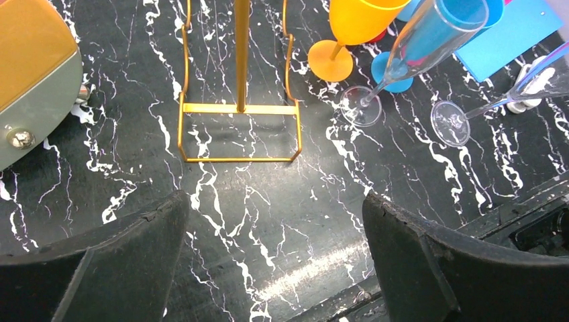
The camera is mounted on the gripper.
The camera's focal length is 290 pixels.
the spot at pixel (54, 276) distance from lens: 6.0 cm.
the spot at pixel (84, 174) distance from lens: 36.7 cm.
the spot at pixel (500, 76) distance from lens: 51.3 cm.
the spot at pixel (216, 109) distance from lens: 36.4 cm.
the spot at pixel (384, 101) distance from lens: 46.3 cm.
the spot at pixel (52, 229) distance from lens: 34.7 cm.
